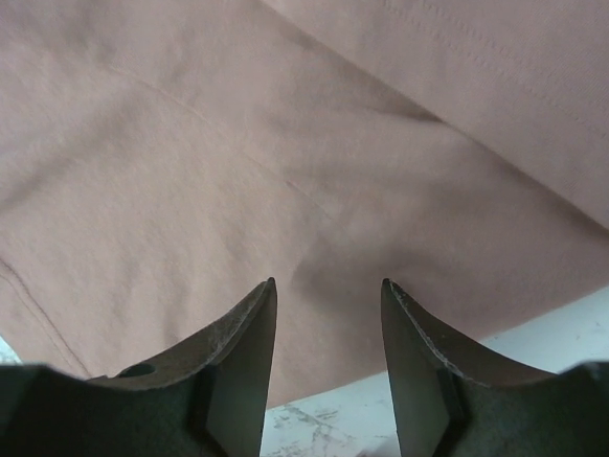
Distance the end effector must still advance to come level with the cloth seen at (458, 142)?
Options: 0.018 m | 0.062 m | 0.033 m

0.033 m

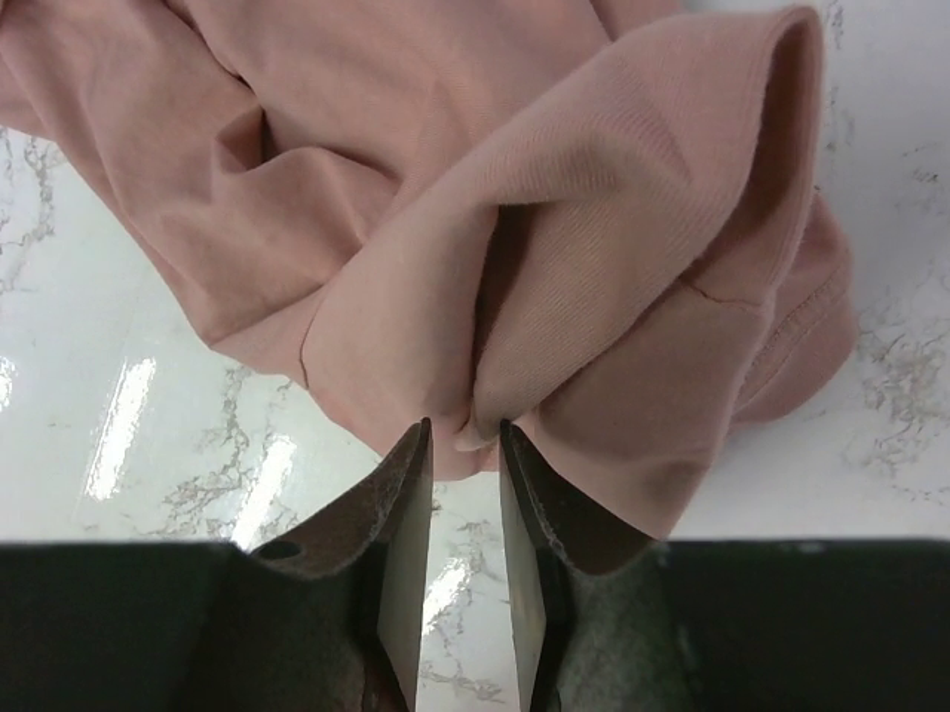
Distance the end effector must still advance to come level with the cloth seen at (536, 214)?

0.007 m.

